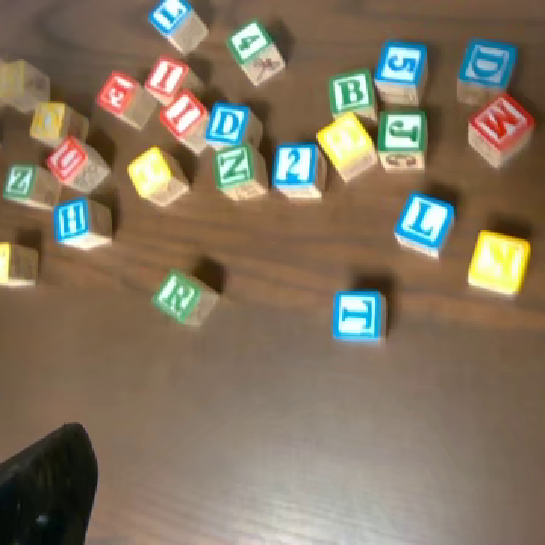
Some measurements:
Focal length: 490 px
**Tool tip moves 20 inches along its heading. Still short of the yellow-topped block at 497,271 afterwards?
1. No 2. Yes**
1.

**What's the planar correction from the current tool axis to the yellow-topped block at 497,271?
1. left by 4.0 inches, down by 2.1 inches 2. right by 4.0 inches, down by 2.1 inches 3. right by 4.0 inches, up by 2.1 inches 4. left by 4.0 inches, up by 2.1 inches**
2.

